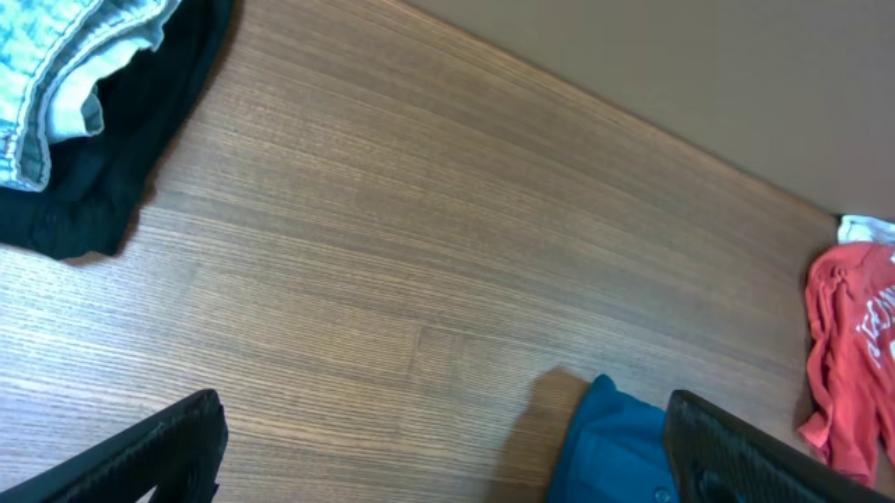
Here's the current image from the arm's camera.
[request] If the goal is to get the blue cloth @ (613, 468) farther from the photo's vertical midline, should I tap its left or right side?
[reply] left
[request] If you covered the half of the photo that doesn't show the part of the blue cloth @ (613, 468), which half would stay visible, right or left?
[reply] right
